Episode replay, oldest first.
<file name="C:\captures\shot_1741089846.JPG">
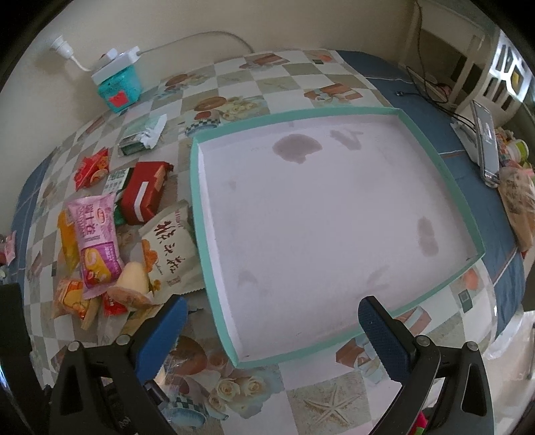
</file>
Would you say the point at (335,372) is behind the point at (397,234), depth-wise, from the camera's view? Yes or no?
No

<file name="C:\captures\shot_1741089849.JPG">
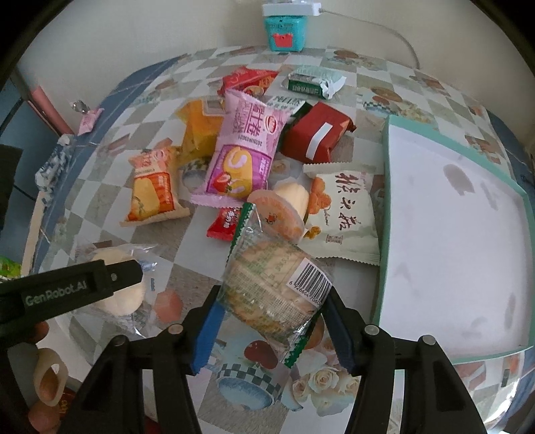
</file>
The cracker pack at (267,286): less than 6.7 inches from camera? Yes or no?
Yes

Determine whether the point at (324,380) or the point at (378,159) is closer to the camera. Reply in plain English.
Of the two, the point at (324,380) and the point at (378,159), the one nearest the camera is the point at (324,380).

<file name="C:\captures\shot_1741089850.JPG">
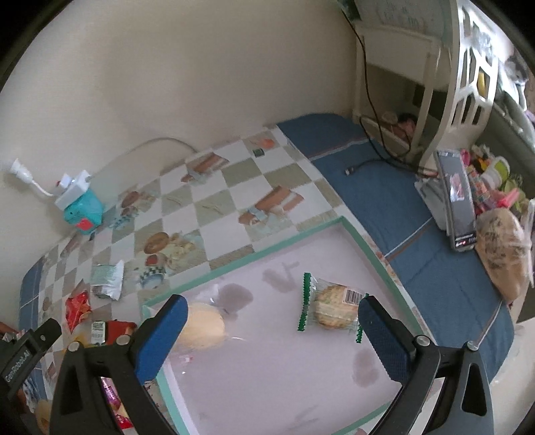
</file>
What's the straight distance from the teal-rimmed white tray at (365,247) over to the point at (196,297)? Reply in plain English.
As the crow flies, the teal-rimmed white tray at (365,247) to the point at (196,297) is 8.8 inches.

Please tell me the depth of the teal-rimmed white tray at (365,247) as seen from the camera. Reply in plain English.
Along the camera's viewing axis, the teal-rimmed white tray at (365,247) is 9.3 inches out.

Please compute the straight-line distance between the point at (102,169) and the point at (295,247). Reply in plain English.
The point at (102,169) and the point at (295,247) are 17.8 inches apart.

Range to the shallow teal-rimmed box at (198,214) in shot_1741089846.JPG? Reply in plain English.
The distance between the lens and the shallow teal-rimmed box at (198,214) in shot_1741089846.JPG is 6.6 inches.

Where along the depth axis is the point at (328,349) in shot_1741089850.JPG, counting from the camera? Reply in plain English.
The point at (328,349) in shot_1741089850.JPG is at a depth of 7.8 inches.

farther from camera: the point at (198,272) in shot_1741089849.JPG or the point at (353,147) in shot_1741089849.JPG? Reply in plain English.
Seen from the camera, of the point at (198,272) in shot_1741089849.JPG and the point at (353,147) in shot_1741089849.JPG the further one is the point at (353,147) in shot_1741089849.JPG.

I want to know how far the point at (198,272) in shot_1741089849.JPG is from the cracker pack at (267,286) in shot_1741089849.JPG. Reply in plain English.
The point at (198,272) in shot_1741089849.JPG and the cracker pack at (267,286) in shot_1741089849.JPG are 3.7 inches apart.

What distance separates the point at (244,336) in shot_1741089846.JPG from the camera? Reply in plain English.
The picture puts the point at (244,336) in shot_1741089846.JPG at a depth of 6.2 inches.

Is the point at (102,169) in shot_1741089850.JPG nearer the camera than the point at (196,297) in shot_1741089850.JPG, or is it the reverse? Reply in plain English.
When the point at (102,169) in shot_1741089850.JPG and the point at (196,297) in shot_1741089850.JPG are compared by distance to the camera, the closer is the point at (196,297) in shot_1741089850.JPG.

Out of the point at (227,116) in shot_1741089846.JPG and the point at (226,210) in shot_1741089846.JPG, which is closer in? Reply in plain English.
Between the point at (226,210) in shot_1741089846.JPG and the point at (227,116) in shot_1741089846.JPG, the nearer to the camera turns out to be the point at (226,210) in shot_1741089846.JPG.

